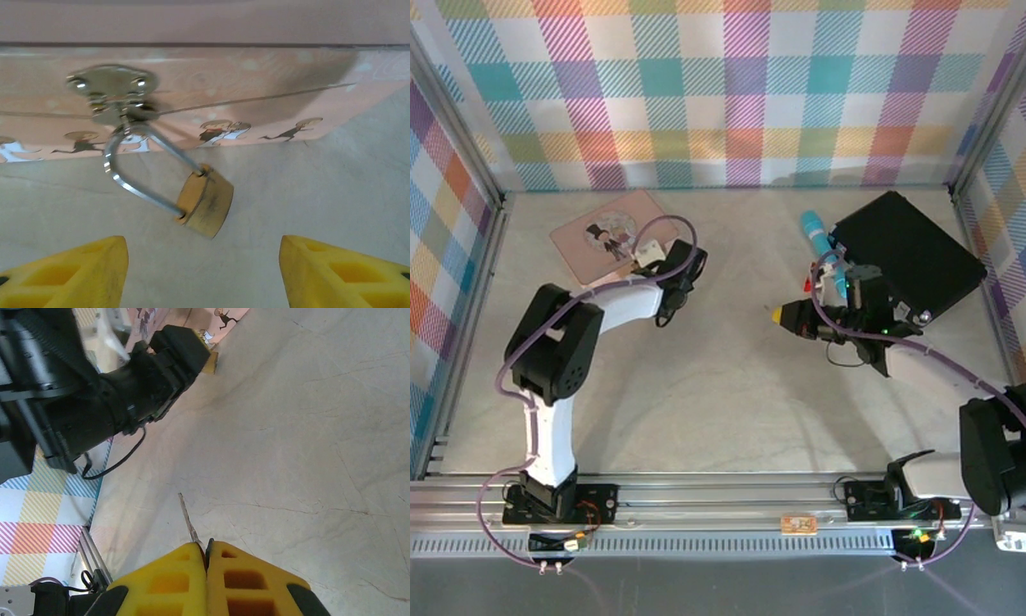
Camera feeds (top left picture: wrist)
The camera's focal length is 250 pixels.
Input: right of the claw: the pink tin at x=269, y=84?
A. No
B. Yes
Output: B.
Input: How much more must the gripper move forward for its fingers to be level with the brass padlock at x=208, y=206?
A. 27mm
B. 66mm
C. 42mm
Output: A.
